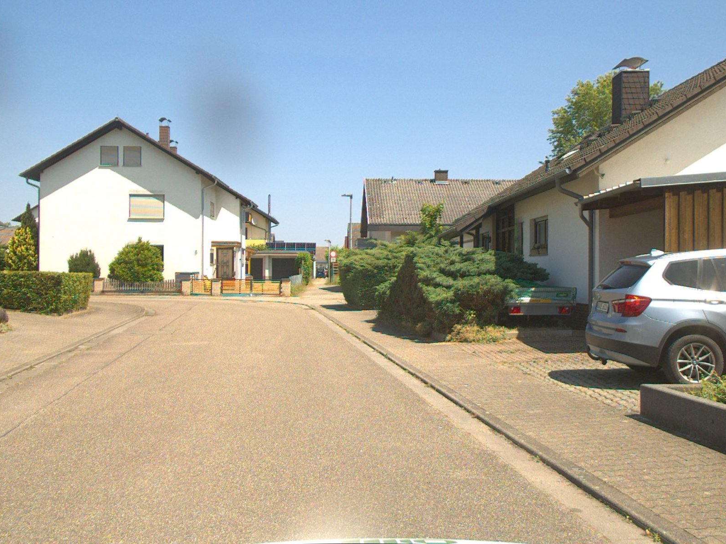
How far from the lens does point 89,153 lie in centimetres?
4197

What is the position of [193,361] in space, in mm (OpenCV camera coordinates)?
(-2797, 1420, 12091)

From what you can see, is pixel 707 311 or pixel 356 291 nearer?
pixel 707 311

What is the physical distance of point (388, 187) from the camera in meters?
48.2

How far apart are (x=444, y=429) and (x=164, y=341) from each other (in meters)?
9.88

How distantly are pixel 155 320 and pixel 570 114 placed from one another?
56.9m

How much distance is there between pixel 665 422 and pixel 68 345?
12.1 meters

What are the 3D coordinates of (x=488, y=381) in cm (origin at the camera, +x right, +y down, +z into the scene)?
(172, 142, 1000)

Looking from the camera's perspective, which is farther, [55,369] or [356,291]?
[356,291]

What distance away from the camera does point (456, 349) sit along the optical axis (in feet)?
45.3

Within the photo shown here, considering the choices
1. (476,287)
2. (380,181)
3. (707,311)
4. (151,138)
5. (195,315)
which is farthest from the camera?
(380,181)

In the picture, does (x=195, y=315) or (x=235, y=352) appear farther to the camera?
(x=195, y=315)

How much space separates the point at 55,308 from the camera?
2105 centimetres

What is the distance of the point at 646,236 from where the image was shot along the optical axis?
15562mm

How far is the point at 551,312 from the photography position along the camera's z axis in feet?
51.9

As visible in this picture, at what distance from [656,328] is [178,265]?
118ft

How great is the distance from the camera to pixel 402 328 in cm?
1849

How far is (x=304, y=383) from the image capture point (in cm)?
991

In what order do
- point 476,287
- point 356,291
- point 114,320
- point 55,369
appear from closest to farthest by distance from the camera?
point 55,369 → point 476,287 → point 114,320 → point 356,291

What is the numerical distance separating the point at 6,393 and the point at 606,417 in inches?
292

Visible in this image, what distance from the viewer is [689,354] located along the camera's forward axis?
29.8 ft

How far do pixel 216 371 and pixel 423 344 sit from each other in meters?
5.16

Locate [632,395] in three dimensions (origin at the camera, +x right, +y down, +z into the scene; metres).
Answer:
(3.19, 1.39, 8.70)
